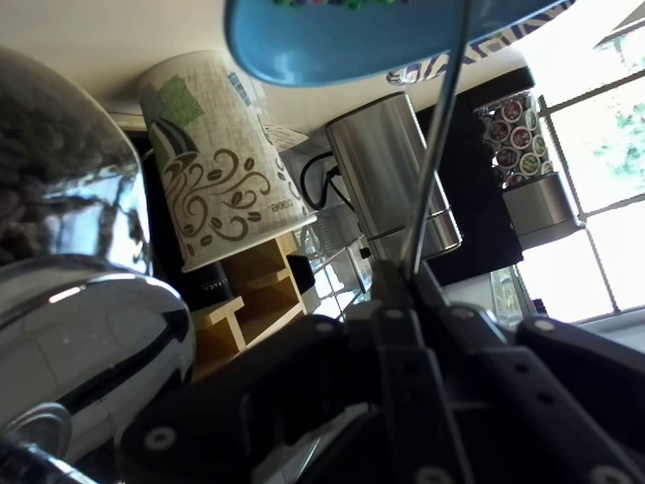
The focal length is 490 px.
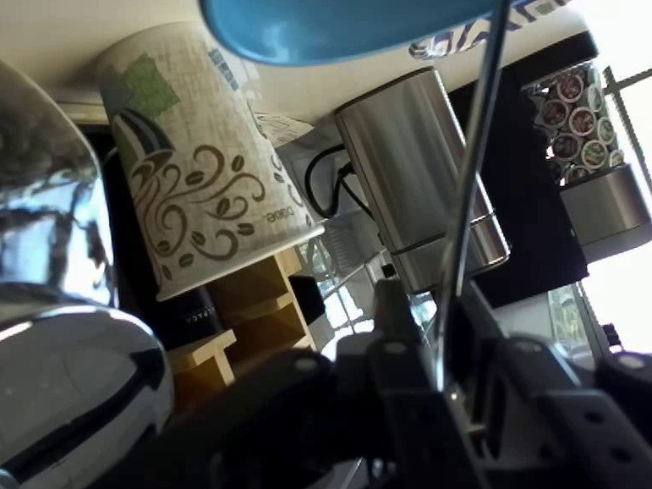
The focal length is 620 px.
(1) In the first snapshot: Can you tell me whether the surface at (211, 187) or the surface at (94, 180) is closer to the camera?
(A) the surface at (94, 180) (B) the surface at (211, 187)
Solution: (A) the surface at (94, 180)
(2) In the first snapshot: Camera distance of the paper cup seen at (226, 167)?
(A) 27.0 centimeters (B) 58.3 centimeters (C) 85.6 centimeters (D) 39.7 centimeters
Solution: (A) 27.0 centimeters
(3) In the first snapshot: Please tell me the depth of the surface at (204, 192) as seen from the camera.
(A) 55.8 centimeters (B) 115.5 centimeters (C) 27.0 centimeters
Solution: (C) 27.0 centimeters
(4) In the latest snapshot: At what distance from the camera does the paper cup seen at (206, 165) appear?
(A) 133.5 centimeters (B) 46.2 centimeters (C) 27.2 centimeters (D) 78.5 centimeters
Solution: (C) 27.2 centimeters
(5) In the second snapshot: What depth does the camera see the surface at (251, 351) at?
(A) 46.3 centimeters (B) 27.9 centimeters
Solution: (A) 46.3 centimeters
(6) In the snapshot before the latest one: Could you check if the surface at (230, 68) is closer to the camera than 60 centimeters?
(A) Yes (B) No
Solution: (A) Yes
